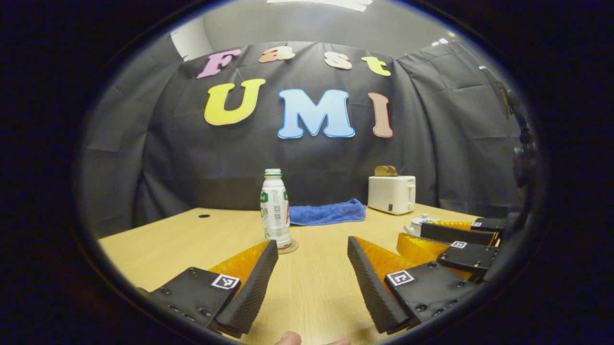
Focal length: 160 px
The spot at pixel (375, 189) lies at roughly 25.3in from the camera.
Comparing the round coaster located at (289, 247) with the white toaster located at (391, 193), the object at greater depth is the white toaster.
In terms of distance to the camera, between the blue towel located at (327, 212) and the table located at (316, 282) the larger belongs to the blue towel.
The camera's distance to the spot at pixel (409, 212) comes out to 20.4in.
Measured in 3D, the distance from the round coaster located at (289, 247) to the table located at (316, 282) is 5.8in.
